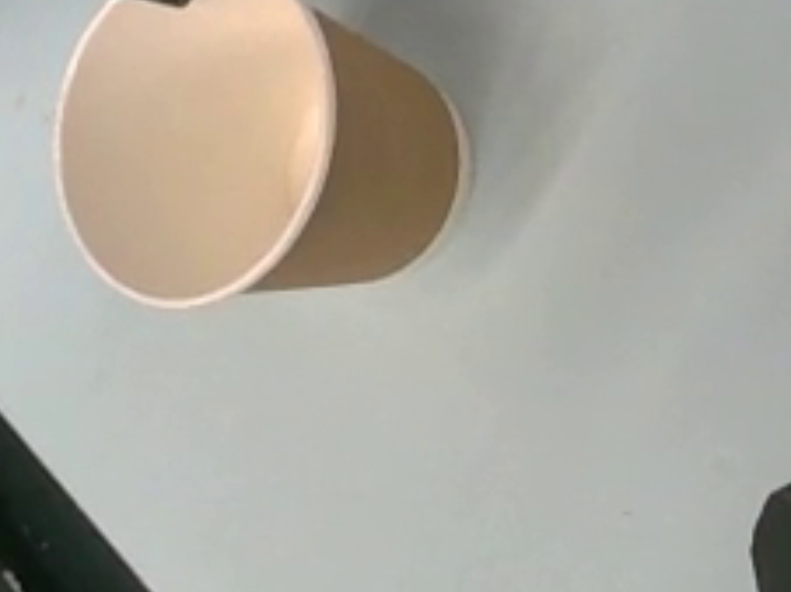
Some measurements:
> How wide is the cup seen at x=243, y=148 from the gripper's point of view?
0.104m
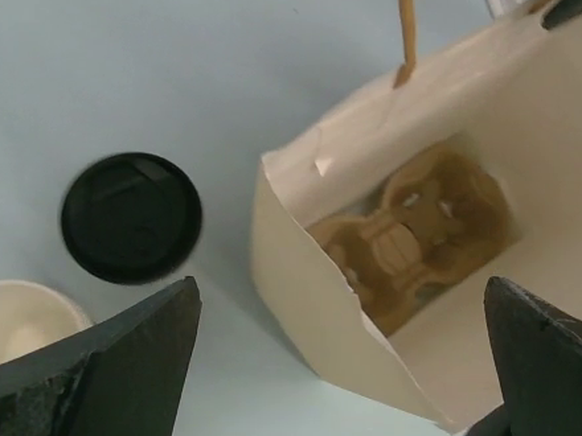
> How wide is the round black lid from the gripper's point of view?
0.085m
